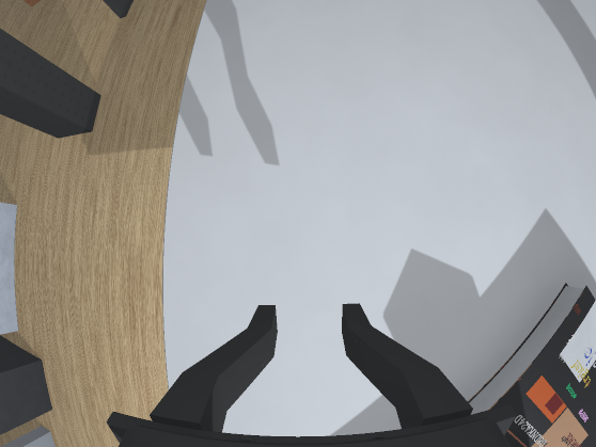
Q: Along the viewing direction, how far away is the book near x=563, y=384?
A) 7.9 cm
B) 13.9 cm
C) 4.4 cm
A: B
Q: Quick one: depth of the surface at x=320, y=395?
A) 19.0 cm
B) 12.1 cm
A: A
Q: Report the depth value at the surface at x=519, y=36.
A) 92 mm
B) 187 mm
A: B
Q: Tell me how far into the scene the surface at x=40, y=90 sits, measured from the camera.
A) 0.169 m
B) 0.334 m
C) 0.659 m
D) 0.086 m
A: C
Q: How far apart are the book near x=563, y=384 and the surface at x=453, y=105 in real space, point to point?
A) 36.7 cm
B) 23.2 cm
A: B
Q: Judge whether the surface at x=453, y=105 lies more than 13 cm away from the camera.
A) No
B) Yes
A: B
